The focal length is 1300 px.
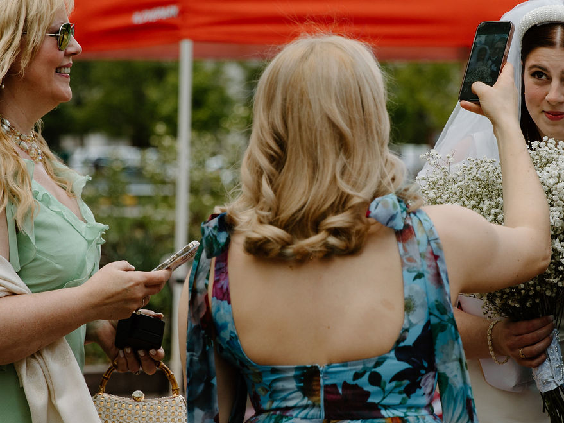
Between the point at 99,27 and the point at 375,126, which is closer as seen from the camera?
the point at 375,126

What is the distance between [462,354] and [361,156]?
437 mm

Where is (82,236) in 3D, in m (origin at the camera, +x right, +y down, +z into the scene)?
(-0.46, 0.06, 3.05)

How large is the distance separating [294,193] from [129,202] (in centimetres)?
1530

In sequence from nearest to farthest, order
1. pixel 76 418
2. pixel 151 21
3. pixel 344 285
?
pixel 344 285, pixel 76 418, pixel 151 21

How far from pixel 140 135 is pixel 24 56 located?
1415 inches

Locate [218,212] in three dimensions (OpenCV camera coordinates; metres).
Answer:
(-0.12, 0.00, 2.50)

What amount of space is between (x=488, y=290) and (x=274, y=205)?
479 millimetres

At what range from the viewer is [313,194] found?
238cm

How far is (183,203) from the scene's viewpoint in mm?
8109

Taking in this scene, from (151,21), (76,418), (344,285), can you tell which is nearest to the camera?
(344,285)

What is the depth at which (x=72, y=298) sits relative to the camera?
111 inches

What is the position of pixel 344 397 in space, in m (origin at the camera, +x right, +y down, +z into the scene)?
(0.11, 0.34, 2.41)

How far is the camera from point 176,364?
7557mm

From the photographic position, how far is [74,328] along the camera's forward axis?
2.89 meters

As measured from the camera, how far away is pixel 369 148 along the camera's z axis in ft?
7.93

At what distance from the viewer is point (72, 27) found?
3112 millimetres

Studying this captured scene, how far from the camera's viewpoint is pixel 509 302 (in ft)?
9.87

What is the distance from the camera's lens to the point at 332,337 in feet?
7.88

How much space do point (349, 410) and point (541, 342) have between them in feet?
2.62

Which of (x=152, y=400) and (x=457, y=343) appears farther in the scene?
(x=152, y=400)

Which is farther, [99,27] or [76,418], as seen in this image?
[99,27]

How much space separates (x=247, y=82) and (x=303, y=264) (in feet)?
120
